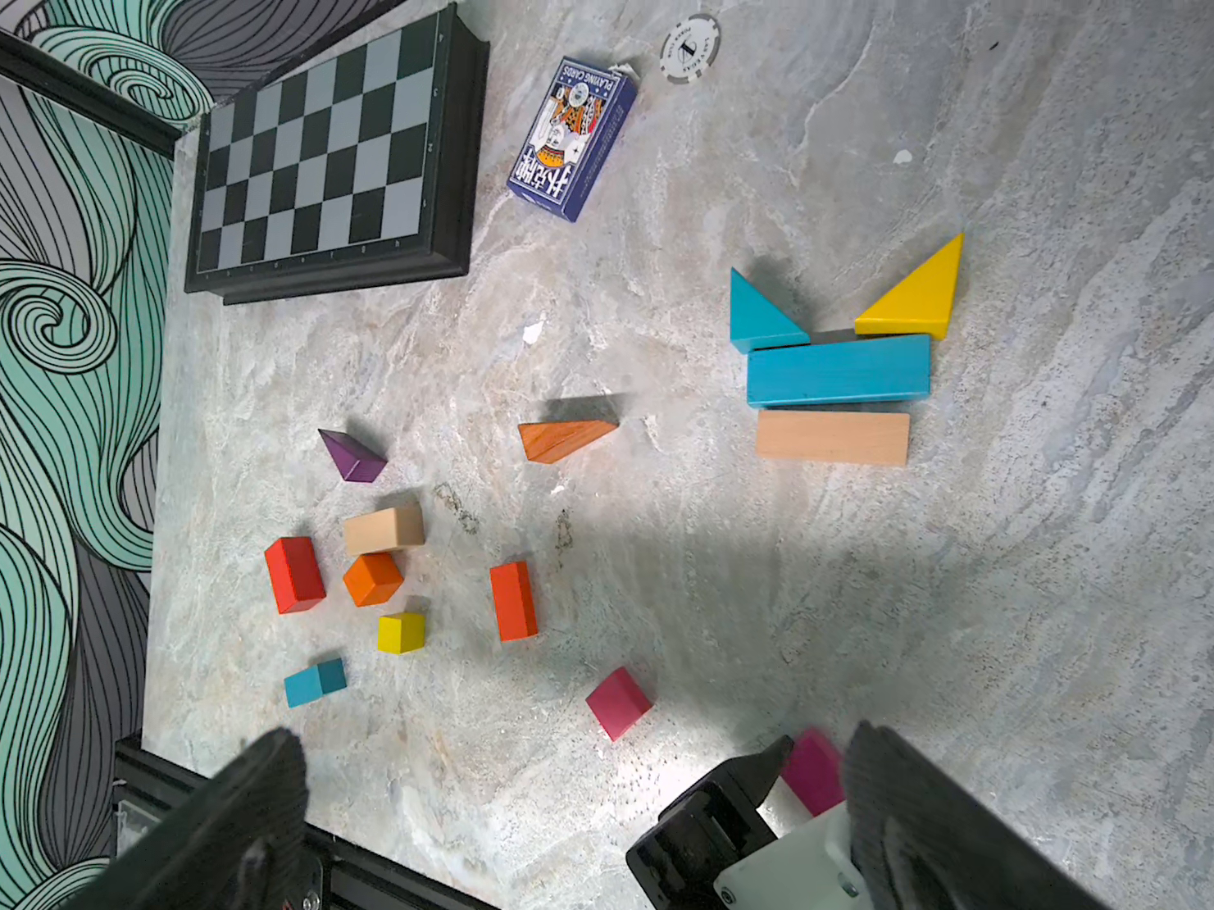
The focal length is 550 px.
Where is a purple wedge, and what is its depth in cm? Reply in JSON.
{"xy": [352, 457], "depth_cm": 45.4}
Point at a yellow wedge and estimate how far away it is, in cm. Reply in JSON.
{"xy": [913, 300], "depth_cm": 28.0}
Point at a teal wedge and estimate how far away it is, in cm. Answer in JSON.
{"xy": [759, 309], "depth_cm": 30.5}
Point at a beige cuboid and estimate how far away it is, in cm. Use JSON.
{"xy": [831, 437], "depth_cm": 29.8}
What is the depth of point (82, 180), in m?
0.67
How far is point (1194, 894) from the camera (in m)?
0.23
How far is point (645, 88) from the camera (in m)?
0.38
